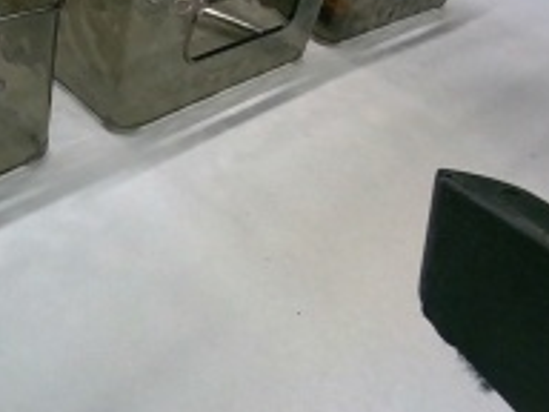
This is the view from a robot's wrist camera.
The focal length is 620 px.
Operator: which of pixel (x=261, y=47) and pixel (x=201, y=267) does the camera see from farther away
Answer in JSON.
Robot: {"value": "pixel (x=261, y=47)"}
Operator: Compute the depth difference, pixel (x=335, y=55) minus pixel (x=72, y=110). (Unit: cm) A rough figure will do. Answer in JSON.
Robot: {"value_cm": 11}
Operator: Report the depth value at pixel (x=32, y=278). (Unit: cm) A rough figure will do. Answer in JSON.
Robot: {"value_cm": 22}
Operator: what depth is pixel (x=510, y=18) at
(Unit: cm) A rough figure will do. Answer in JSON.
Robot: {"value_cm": 52}
